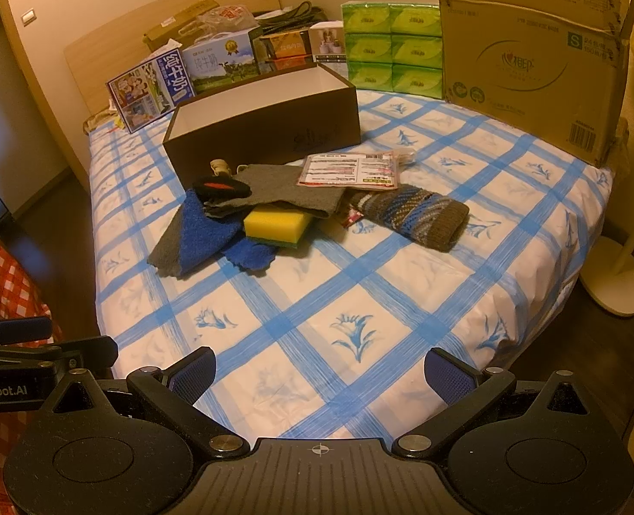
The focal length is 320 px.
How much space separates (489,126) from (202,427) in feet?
2.285

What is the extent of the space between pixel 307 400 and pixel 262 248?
0.200m

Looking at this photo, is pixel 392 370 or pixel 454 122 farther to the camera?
pixel 454 122

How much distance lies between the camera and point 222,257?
43.0 centimetres

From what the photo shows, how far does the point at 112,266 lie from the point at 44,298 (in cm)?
146.8

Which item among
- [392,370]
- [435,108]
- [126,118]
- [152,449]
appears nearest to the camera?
[152,449]

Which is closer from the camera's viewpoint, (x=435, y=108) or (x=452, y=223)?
(x=452, y=223)

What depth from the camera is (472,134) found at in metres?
0.546

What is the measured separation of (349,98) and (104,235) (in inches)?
20.61

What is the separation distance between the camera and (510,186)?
1.410ft

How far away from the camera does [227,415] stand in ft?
0.914

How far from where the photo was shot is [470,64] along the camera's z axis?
1.805ft

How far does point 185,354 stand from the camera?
33.4cm

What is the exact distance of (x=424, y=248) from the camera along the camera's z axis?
38.1 cm

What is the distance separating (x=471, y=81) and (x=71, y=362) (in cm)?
78.9

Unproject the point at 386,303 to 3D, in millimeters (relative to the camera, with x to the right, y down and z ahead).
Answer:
(74, 49, 337)

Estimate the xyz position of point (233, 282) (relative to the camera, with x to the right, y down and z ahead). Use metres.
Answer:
(-0.104, 0.031, 0.394)

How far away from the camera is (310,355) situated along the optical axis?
0.311 m

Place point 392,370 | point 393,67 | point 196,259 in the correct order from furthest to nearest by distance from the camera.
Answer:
point 393,67 > point 196,259 > point 392,370

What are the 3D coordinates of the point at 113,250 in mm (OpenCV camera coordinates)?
(-361, -16, 493)

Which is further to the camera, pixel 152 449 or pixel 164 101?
pixel 164 101

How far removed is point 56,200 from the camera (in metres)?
2.098

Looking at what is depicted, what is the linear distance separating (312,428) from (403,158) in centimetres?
41.0
